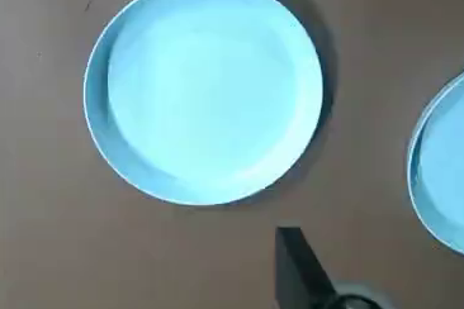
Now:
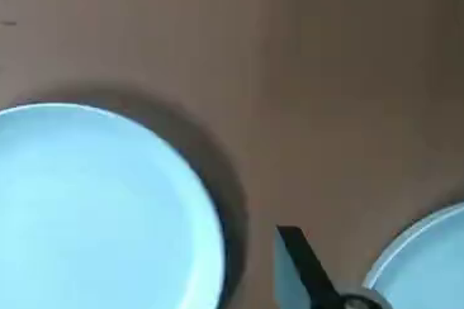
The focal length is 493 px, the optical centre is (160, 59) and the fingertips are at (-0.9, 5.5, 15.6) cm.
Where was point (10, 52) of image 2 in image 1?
out of view
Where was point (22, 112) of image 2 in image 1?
out of view
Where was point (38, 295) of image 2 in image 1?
[183, 120]
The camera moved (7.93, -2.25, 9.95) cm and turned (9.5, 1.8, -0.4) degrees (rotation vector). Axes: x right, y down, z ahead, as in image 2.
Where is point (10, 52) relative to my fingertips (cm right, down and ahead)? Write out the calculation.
In image 1: out of view, so can't triangulate
Depth ≈ 28.0 cm
Right of the camera = (x − centre x) × depth ÷ focal length = (10 − 160) × 28.0 ÷ 493 = -8.5 cm
Down from the camera = (y − centre y) × depth ÷ focal length = (52 − 59) × 28.0 ÷ 493 = -0.4 cm
From the fingertips = (right, down, depth) − fingertips = (-8.5, -0.4, 28.0) − (-0.9, 5.5, 15.6) = (-7.6, -5.9, 12.4) cm
If I closed now, would that point be between the fingertips? no
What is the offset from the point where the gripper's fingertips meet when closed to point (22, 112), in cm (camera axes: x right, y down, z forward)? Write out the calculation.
In image 1: out of view, so can't triangulate
Depth ≈ 27.4 cm
Right of the camera = (x − centre x) × depth ÷ focal length = (22 − 160) × 27.4 ÷ 493 = -7.7 cm
Down from the camera = (y − centre y) × depth ÷ focal length = (112 − 59) × 27.4 ÷ 493 = 2.9 cm
From the fingertips = (right, down, depth) − fingertips = (-7.7, 2.9, 27.4) − (-0.9, 5.5, 15.6) = (-6.8, -2.6, 11.8) cm
If I closed now, would that point be between the fingertips? no
